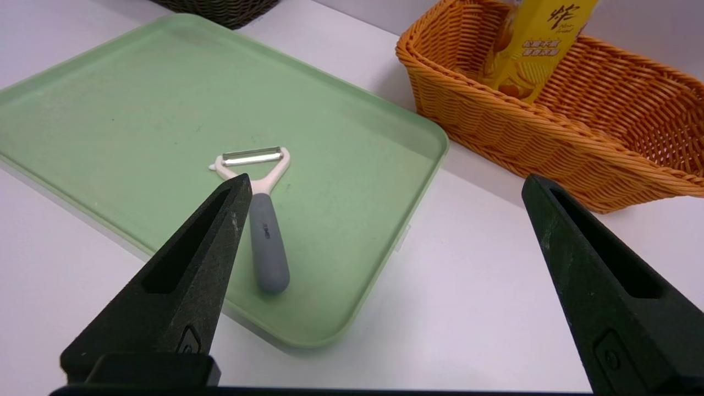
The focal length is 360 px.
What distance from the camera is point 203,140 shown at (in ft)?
1.104

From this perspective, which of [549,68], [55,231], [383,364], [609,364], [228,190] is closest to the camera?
[609,364]

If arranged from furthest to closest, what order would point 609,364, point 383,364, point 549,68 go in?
point 549,68 > point 383,364 > point 609,364

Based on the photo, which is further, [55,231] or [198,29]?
[198,29]

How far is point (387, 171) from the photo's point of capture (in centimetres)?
34.4

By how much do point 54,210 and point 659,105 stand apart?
1.902ft

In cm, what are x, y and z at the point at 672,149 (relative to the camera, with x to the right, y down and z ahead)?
(30.7, -4.9, 34.1)

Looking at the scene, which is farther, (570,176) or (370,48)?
(370,48)

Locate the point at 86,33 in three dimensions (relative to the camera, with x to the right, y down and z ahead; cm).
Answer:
(-31.5, -19.6, 41.4)

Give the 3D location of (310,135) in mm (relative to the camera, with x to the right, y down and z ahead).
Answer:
(-45, -66, 360)

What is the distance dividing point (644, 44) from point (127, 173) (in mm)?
534

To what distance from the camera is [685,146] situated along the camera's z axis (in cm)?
32.9

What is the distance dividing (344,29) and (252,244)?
36.8 cm

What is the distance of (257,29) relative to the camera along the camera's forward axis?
0.473 meters

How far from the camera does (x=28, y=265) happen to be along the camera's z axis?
0.248m

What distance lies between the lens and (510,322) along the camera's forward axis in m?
0.271

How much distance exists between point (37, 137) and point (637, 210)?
576mm

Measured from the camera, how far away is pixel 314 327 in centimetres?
24.7

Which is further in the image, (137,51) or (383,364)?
(137,51)

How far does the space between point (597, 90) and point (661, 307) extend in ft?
1.395

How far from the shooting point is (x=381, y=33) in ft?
1.672

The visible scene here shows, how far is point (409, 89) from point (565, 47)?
16.9 centimetres

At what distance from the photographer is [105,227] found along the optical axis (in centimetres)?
27.2
